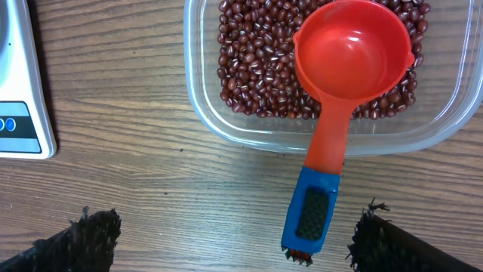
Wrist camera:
To be level with the scoop located at <355, 57>, the gripper must still advance 9 cm.
The gap from the gripper tips to the scale located at <27, 140> is around 27 cm.
Aligning the claw with the scoop located at <355, 57> in the gripper frame takes 7 cm right and 5 cm up.
